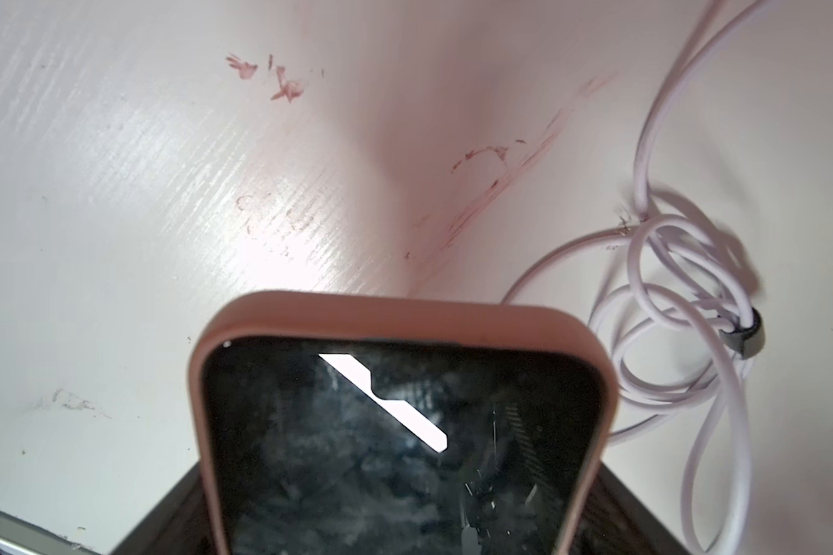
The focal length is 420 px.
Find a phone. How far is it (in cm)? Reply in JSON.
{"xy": [404, 428], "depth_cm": 8.3}
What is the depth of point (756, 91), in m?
0.148
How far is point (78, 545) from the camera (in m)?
0.255
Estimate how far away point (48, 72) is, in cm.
14.0
